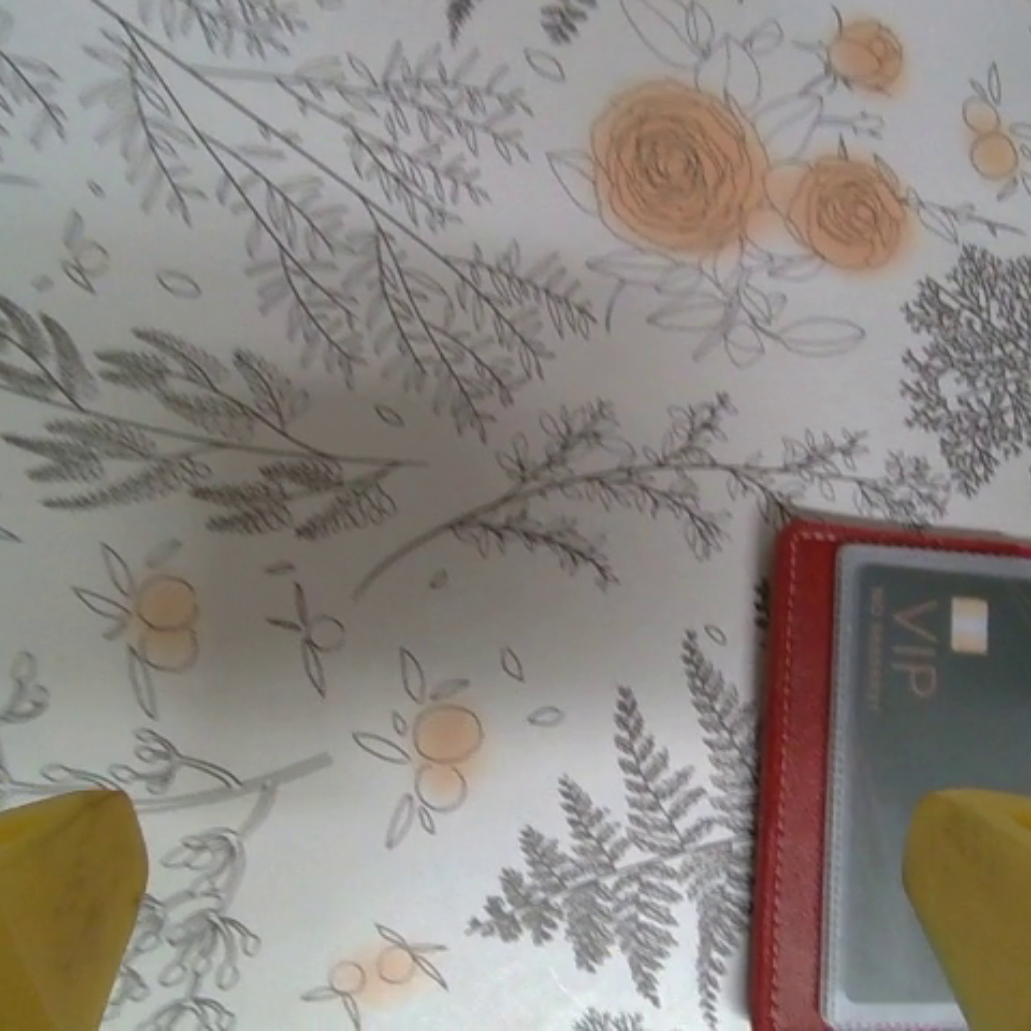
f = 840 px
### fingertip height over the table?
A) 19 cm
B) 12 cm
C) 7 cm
C) 7 cm

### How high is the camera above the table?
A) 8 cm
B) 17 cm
B) 17 cm

